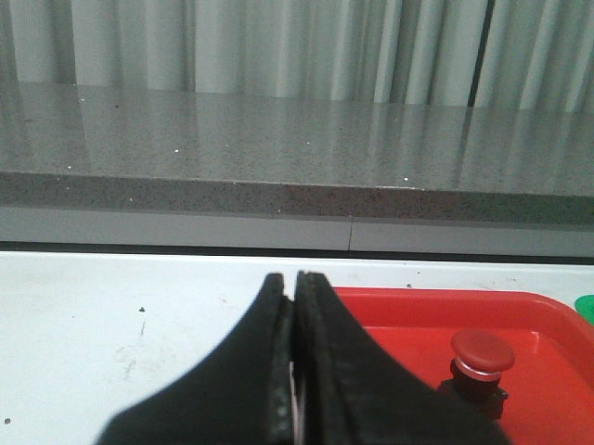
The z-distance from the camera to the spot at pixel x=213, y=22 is 103.5 cm.
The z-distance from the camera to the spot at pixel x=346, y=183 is 52.6 cm.
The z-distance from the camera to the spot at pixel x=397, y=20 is 107.0 cm.
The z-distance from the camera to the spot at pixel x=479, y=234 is 56.0 cm.
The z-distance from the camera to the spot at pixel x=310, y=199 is 52.3 cm.
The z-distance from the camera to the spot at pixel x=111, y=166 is 53.7 cm.
